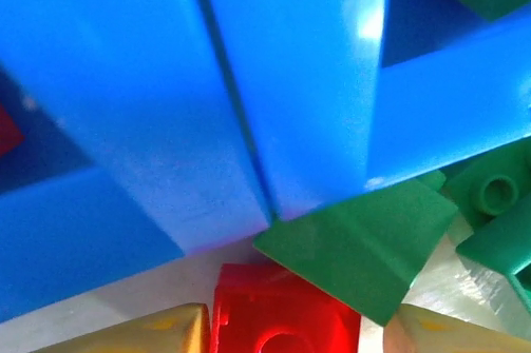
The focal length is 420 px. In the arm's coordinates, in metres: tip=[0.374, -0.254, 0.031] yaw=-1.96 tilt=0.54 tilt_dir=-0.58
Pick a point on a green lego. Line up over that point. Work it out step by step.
Green lego: at (360, 248)
Spot straight below the gripper: (296, 297)
Error right in the image ≈ 0.010 m
Error up in the image ≈ 0.014 m
Image right, in the arm's axes = (cos(yaw), sin(yaw)) = (cos(-1.96), sin(-1.96)) = (-0.379, -0.925)
Image up, in the arm's axes = (-sin(yaw), cos(yaw)) = (0.925, -0.379)
Move = error right * image right + error up * image up = 0.010 * (-0.379, -0.925) + 0.014 * (0.925, -0.379) = (0.009, -0.015) m
Target = tip + move = (0.374, -0.254) + (0.009, -0.015) = (0.383, -0.269) m
Distance to move = sqrt(0.009^2 + (-0.015)^2) = 0.017 m
Already lined up (within 0.02 m)? 0.017 < 0.02, so yes
